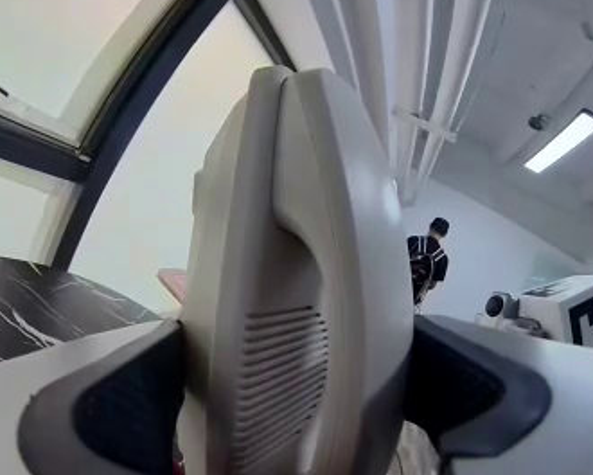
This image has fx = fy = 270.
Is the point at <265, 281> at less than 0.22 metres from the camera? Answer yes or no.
Yes
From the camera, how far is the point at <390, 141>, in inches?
Roughly 83.8 inches from the viewpoint.
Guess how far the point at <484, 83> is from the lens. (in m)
The point at <484, 83> sits about 2.106 metres away.
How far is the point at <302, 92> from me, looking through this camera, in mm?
About 91 millimetres from the camera.
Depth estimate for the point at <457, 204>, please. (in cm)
That's 338.6 centimetres.
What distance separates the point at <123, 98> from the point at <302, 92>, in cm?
The distance is about 93.0 centimetres.
